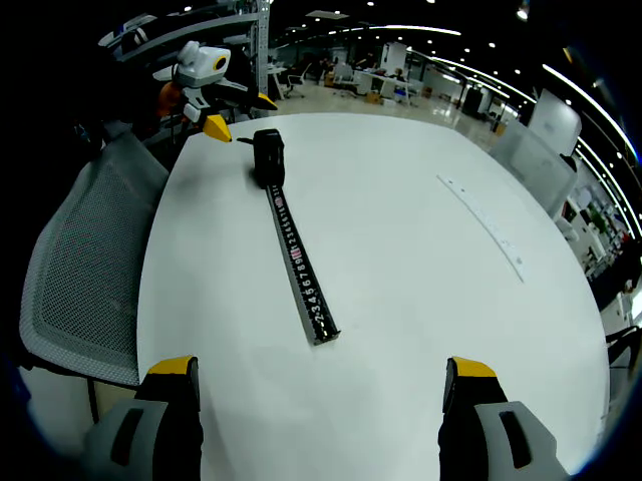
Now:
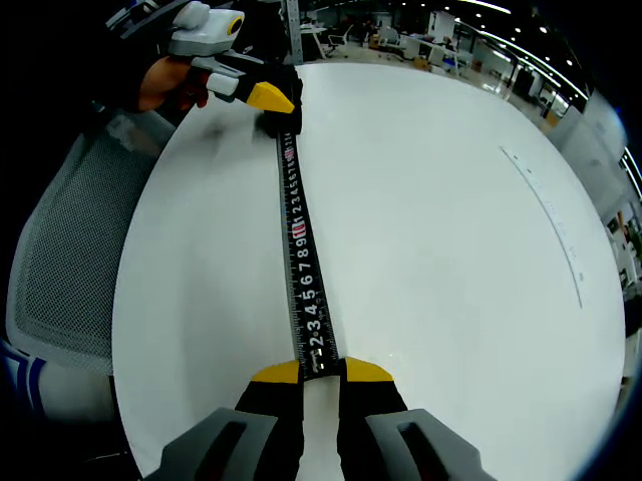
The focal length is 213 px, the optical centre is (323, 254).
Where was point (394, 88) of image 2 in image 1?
[348, 134]
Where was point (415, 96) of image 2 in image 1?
[365, 139]
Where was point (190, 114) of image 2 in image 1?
[179, 157]
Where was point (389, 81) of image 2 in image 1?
[344, 127]
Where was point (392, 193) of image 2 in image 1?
[351, 220]
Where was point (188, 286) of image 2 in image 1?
[213, 293]
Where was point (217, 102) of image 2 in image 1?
[203, 147]
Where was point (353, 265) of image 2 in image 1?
[332, 267]
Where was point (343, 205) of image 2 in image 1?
[320, 230]
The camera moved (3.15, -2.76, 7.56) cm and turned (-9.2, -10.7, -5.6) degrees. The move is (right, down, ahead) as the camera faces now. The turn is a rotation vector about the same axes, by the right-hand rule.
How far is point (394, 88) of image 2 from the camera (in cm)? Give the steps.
Same point in image 1: (348, 134)
Lens distortion: too large to triangulate
Estimated depth ~ 27.0 cm
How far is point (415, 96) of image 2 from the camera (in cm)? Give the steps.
Same point in image 1: (365, 139)
Lens distortion: too large to triangulate
Estimated depth ~ 26.0 cm
